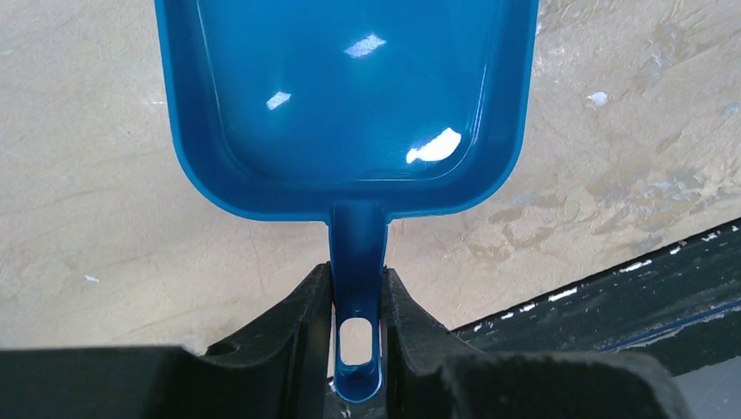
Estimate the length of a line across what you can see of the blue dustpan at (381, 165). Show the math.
Physical size ≈ 11.2 cm
Edges: (182, 165), (513, 165)
Apparent size = 513 - 182 = 331 px
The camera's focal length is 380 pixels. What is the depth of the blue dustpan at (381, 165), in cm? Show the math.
Depth = focal length × physical size / apparent size = 380 × 11.2 / 331 = 12.9 cm
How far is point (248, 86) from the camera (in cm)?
13.6
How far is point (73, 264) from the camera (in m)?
0.215
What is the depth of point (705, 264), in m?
0.227
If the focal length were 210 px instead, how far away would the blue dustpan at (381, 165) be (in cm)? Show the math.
Depth = focal length × physical size / apparent size = 210 × 11.2 / 331 = 7.1 cm
